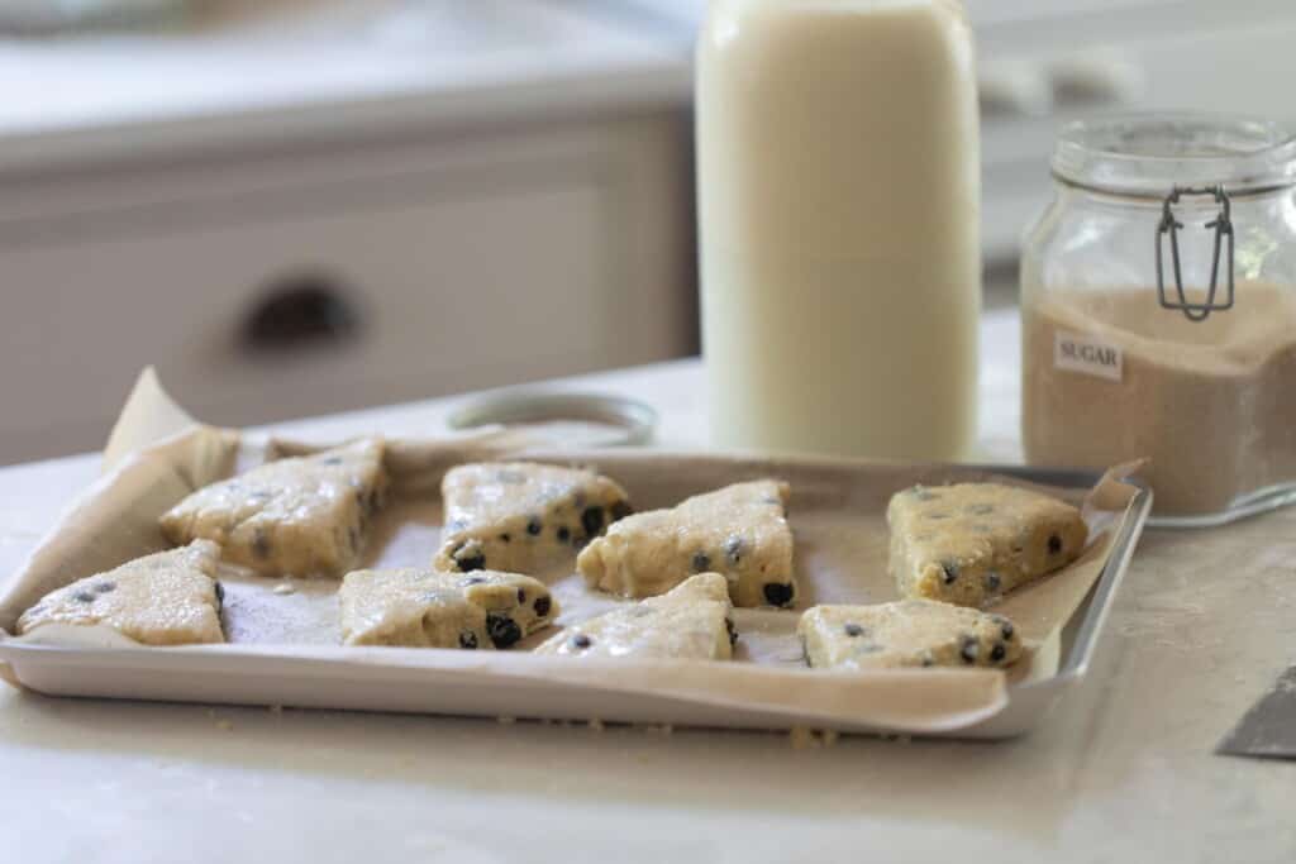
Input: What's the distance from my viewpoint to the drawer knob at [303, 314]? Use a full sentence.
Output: The camera is separated from the drawer knob at [303, 314] by 182.0 cm.
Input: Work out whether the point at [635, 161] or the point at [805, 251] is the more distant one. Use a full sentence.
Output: In terms of distance to the camera, between the point at [635, 161] and the point at [805, 251] the larger belongs to the point at [635, 161].
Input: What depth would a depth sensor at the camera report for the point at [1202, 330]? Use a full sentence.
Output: Looking through the camera, the point at [1202, 330] is about 111.1 cm away.
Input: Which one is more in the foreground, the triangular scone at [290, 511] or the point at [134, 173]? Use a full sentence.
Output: Out of the triangular scone at [290, 511] and the point at [134, 173], closest to the camera is the triangular scone at [290, 511].
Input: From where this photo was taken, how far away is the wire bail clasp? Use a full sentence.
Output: From where the picture was taken, the wire bail clasp is about 108.6 cm away.
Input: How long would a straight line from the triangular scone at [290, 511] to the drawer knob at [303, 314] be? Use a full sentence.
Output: The distance of the triangular scone at [290, 511] from the drawer knob at [303, 314] is about 71.8 cm.
